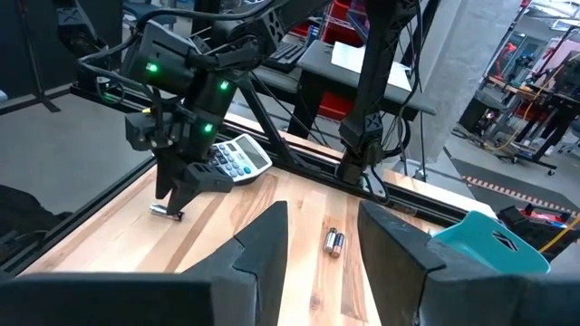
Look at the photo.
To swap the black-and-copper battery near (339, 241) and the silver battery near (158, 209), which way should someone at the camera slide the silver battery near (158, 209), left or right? right
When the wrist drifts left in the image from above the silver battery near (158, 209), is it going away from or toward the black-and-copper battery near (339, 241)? away from
